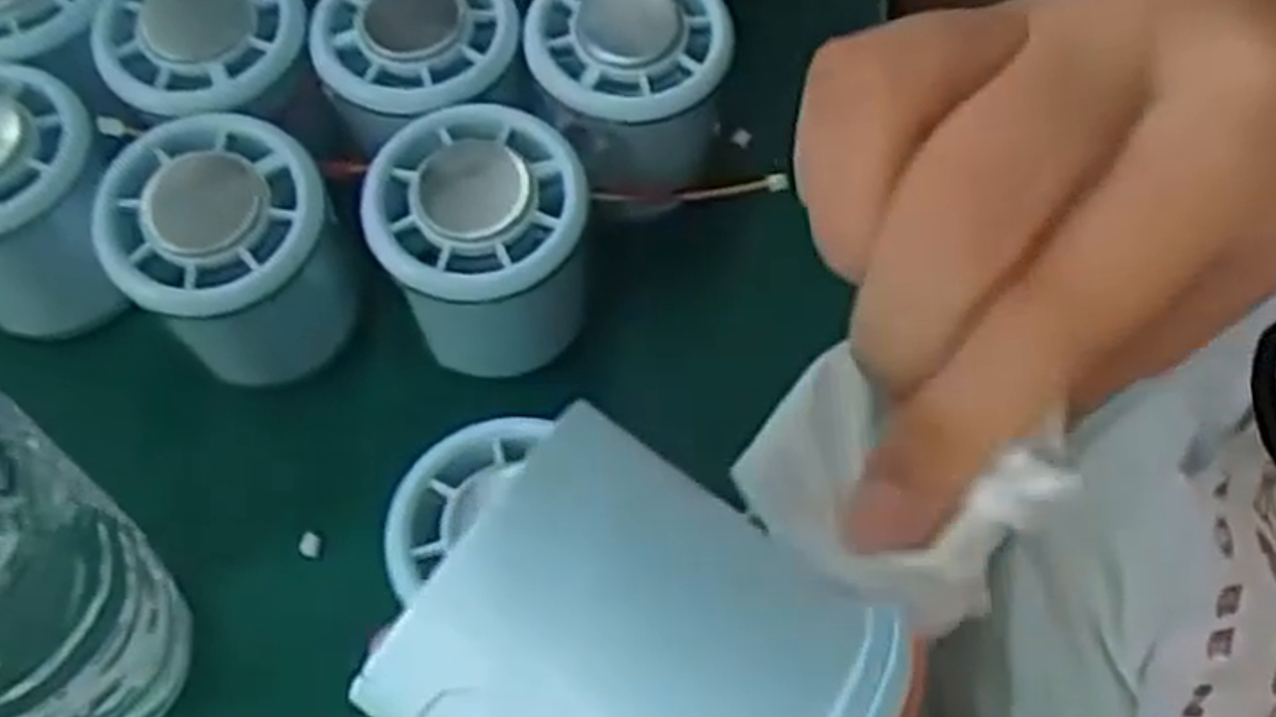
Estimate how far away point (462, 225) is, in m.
0.305
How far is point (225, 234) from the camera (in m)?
0.304
